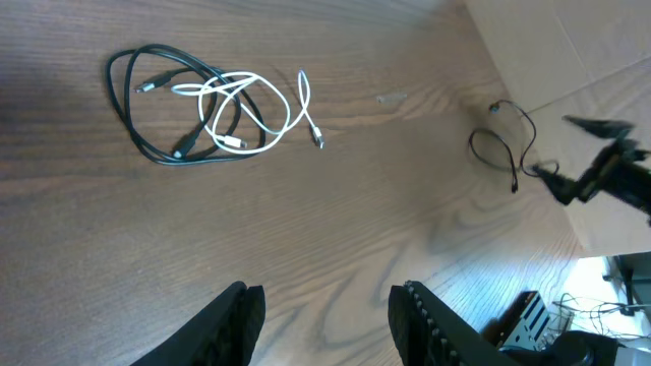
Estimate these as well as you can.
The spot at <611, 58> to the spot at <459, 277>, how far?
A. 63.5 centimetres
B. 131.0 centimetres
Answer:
A
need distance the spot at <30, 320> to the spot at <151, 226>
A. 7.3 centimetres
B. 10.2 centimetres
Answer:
B
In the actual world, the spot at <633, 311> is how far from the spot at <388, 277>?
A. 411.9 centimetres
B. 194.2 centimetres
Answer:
A
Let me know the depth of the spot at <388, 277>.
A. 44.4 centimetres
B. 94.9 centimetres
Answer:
A
